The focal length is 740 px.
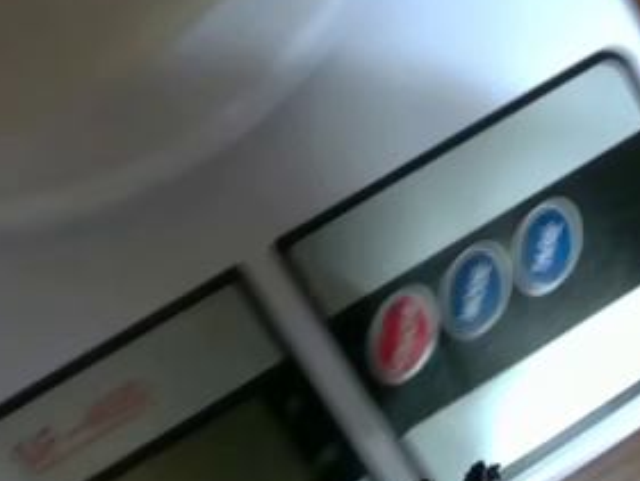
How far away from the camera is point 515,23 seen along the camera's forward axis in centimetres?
12.1

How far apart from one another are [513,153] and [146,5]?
6.0cm

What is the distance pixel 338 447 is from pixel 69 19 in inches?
3.02

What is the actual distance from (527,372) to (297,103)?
5.9 centimetres

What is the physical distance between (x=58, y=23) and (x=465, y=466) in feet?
0.30

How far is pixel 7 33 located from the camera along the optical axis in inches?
4.58

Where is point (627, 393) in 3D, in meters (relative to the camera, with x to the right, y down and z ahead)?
(0.054, 0.027, 0.123)

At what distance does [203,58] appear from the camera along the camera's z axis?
0.12 m

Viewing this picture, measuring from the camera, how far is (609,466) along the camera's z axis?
13.5cm

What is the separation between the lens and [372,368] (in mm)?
123

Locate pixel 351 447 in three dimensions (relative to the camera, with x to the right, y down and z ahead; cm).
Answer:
(0.6, 3.5, 12.3)

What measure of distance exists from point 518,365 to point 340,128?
0.163 ft

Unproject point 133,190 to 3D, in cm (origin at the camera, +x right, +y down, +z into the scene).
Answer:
(-2.8, -0.8, 12.1)

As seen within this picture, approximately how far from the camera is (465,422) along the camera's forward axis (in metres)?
0.12

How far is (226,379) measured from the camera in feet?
0.41

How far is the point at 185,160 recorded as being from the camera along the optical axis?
0.399 ft

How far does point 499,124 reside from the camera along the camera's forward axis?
4.75 inches
